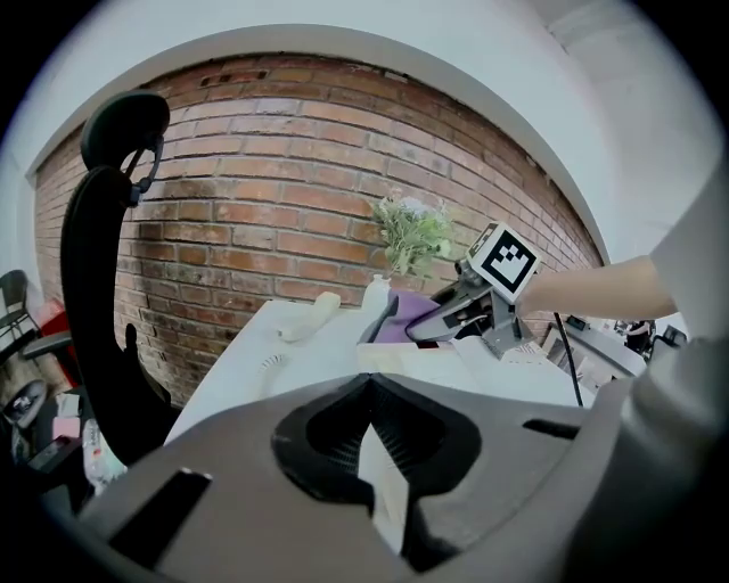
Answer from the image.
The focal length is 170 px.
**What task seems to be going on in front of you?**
Someone seems to be handling a purple item on the table with hand-held grippers.

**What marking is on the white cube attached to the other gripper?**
A black-and-white square marker

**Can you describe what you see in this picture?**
A fisheye view shows a white table against a brick wall, with a plant, a black office chair to the left, and a person's arm at a second gripper holding something purple.

**The spot at pixel (374,333) is how far from the camera? Tell me briefly.**
Roughly 25 centimetres.

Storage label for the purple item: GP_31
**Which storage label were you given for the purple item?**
GP_31

